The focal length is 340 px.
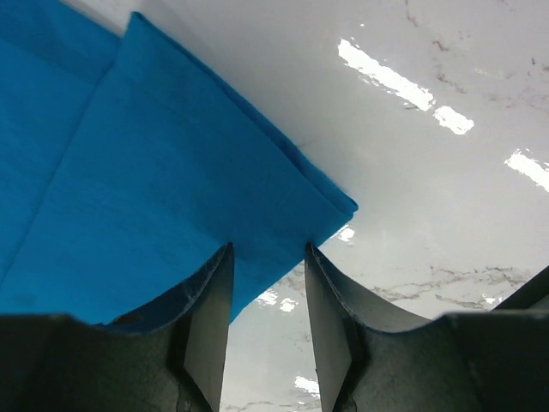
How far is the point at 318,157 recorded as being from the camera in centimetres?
14.0

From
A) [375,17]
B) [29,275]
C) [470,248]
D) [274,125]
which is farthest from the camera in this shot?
[29,275]

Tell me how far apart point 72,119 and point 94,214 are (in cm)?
4.4

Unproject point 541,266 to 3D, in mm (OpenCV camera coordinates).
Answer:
(131, 29, 161)

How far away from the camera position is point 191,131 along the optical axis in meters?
0.135

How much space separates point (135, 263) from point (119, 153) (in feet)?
0.196

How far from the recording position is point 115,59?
125mm

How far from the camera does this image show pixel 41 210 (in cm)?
15.8

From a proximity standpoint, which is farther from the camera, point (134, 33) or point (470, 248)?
point (470, 248)

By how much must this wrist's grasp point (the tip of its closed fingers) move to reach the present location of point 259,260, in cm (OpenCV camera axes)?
(-0.5, 0.5, 1.4)

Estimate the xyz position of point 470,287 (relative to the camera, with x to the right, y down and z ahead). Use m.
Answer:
(0.101, 0.042, 0.170)

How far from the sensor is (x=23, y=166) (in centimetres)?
14.7

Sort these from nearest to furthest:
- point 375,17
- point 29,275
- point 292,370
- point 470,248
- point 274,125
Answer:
point 375,17, point 274,125, point 470,248, point 29,275, point 292,370

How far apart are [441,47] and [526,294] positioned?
0.447ft

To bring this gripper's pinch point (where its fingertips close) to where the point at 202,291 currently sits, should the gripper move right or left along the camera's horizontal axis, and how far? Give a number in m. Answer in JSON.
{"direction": "left", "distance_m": 0.018}

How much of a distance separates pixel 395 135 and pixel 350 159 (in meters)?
0.020

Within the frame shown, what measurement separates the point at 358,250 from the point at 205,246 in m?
0.074

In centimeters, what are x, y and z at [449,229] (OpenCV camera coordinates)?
(8.1, 1.1, 15.4)

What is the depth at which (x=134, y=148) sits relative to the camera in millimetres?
140

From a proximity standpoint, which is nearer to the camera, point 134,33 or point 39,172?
point 134,33

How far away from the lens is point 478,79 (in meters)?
0.122

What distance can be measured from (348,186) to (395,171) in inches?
0.79

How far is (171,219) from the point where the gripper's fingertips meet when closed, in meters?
0.048

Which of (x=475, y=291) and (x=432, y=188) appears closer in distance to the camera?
(x=432, y=188)

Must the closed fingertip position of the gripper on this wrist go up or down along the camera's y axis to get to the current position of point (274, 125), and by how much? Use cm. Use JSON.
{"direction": "up", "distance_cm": 5.3}

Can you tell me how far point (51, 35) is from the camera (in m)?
0.122

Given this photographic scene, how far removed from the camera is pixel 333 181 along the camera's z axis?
0.476 ft
